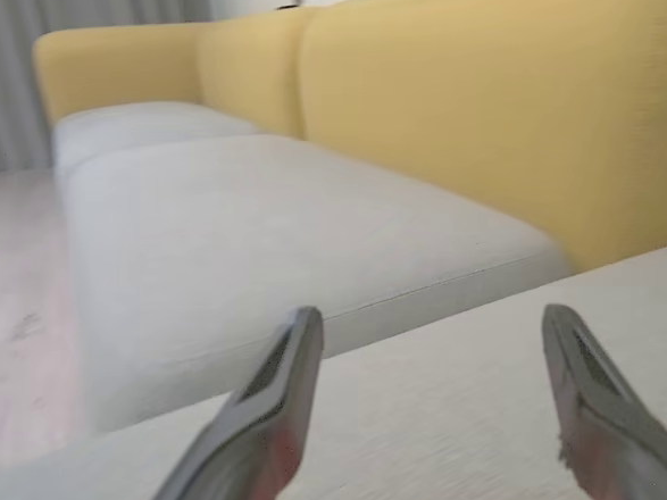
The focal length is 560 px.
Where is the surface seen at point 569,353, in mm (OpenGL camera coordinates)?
(39, -17, -86)

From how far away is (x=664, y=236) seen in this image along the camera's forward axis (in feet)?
2.175

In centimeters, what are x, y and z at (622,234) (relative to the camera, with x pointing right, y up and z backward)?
(37.3, 2.1, -67.0)

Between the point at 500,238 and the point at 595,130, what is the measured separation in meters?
0.183

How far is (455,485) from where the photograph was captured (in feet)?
0.834

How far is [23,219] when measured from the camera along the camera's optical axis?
2324 millimetres

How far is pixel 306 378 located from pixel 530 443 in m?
0.226

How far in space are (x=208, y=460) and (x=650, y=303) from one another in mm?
426

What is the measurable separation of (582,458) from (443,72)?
0.940 m

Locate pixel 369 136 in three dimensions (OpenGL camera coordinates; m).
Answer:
(0.085, 0.248, -1.245)

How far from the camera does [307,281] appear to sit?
0.593m

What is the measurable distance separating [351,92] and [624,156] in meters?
0.760

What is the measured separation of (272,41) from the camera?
66.00 inches

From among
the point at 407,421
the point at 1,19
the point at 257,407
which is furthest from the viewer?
the point at 1,19

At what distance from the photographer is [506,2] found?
0.806m

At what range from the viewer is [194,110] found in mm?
2152

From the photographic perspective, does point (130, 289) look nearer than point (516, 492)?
No

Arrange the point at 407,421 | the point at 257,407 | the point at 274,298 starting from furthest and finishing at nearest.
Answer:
the point at 274,298 > the point at 407,421 > the point at 257,407

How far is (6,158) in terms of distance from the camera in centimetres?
328.8

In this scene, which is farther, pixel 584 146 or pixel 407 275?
pixel 584 146

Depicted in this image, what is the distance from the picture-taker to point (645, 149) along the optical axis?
63.0 cm

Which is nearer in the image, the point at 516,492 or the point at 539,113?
the point at 516,492
